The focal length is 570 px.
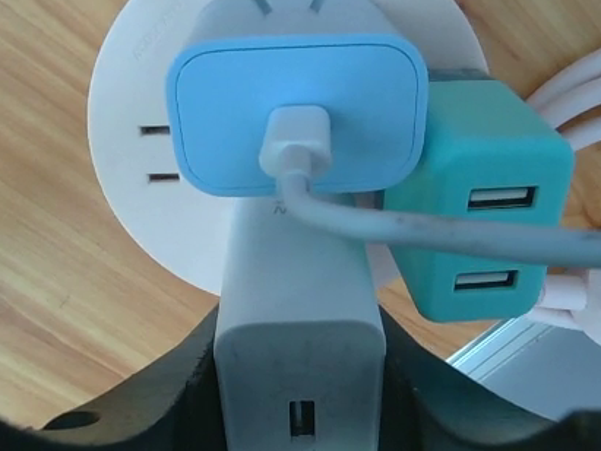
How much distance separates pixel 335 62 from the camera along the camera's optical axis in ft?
0.30

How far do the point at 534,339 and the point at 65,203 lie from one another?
0.706 ft

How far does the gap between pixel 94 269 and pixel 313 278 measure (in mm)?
110

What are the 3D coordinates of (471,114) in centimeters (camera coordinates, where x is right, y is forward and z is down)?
(3.2, 10.6, -2.1)

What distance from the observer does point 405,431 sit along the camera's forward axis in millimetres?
86

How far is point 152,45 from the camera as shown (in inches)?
4.97

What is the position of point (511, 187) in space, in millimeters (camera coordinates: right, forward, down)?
(37, 99, -7)

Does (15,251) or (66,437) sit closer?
(66,437)

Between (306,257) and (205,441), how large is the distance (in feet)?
0.13

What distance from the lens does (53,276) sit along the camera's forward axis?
0.622 ft

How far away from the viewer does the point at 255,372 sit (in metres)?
0.10

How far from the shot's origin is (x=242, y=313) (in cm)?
9.8

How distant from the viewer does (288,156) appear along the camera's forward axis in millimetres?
85

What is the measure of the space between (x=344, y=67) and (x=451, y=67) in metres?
0.05

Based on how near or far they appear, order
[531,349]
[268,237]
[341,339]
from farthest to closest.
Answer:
[531,349] → [268,237] → [341,339]

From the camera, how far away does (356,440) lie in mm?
107

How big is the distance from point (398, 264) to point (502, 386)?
0.576 feet

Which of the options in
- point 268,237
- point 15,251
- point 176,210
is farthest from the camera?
point 15,251

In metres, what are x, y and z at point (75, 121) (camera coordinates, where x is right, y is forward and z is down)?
(-0.065, 0.164, -0.030)

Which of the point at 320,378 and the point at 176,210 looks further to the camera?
the point at 176,210

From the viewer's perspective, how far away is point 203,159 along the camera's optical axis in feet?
0.32

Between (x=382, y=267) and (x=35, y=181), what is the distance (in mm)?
107

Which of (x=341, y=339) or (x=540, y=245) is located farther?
(x=341, y=339)
